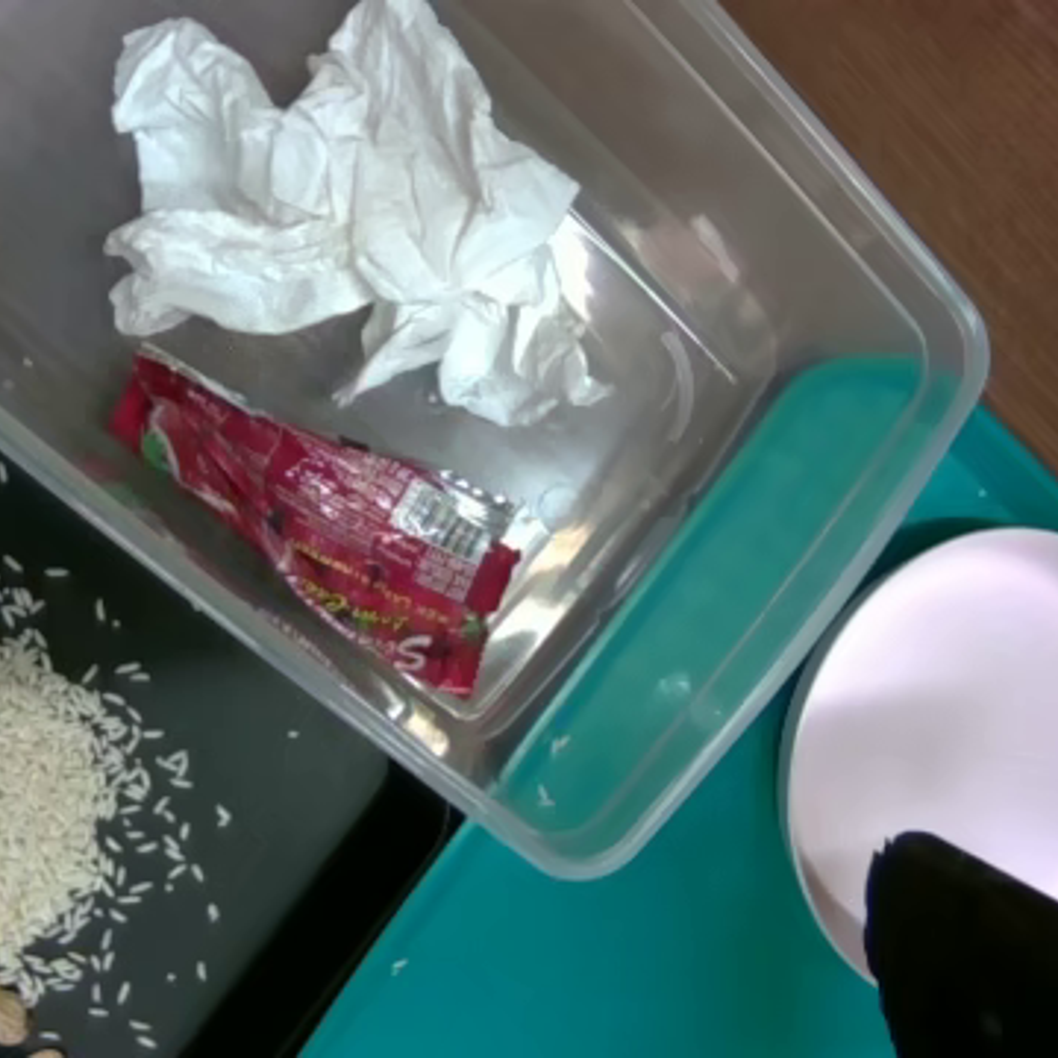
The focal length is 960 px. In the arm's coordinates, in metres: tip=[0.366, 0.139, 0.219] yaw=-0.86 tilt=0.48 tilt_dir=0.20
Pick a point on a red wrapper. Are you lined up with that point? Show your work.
Red wrapper: at (371, 530)
Where the gripper would land: (277, 653)
Error right in the picture ≈ 0.037 m
Error up in the picture ≈ 0.025 m
Picture right, in the arm's axes = (cos(yaw), sin(yaw)) = (cos(-0.86), sin(-0.86)) = (0.652, -0.758)
Picture up, in the arm's axes = (-sin(yaw), cos(yaw)) = (0.758, 0.652)
Move = error right · picture right + error up · picture up = 0.037 · (0.652, -0.758) + 0.025 · (0.758, 0.652) = (0.043, -0.012) m
New position = tip + move = (0.366, 0.139) + (0.043, -0.012) = (0.409, 0.127) m
Distance to move = √(0.043² + (-0.012)²) = 0.045 m
Lined up (within 0.02 m)? 0.045 ≥ 0.02, so no
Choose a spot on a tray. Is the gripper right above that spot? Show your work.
Tray: at (665, 959)
Where the gripper would land: (277, 653)
Error right in the picture ≈ 0.154 m
Error up in the picture ≈ -0.137 m
Picture right, in the arm's axes = (cos(yaw), sin(yaw)) = (cos(-0.86), sin(-0.86)) = (0.652, -0.758)
Picture up, in the arm's axes = (-sin(yaw), cos(yaw)) = (0.758, 0.652)
Move = error right · picture right + error up · picture up = 0.154 · (0.652, -0.758) + (-0.137) · (0.758, 0.652) = (-0.003, -0.206) m
New position = tip + move = (0.366, 0.139) + (-0.003, -0.206) = (0.363, -0.067) m
Distance to move = √((-0.003)² + (-0.206)²) = 0.206 m
Lined up (within 0.02 m)? 0.206 ≥ 0.02, so no
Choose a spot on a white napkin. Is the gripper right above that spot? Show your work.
White napkin: at (339, 204)
Where the gripper would land: (277, 653)
Error right in the picture ≈ 0.020 m
Error up in the picture ≈ 0.116 m
Picture right, in the arm's axes = (cos(yaw), sin(yaw)) = (cos(-0.86), sin(-0.86)) = (0.652, -0.758)
Picture up, in the arm's axes = (-sin(yaw), cos(yaw)) = (0.758, 0.652)
Move = error right · picture right + error up · picture up = 0.020 · (0.652, -0.758) + 0.116 · (0.758, 0.652) = (0.101, 0.060) m
New position = tip + move = (0.366, 0.139) + (0.101, 0.060) = (0.467, 0.199) m
Distance to move = √(0.101² + 0.060²) = 0.117 m
Lined up (within 0.02 m)? 0.117 ≥ 0.02, so no
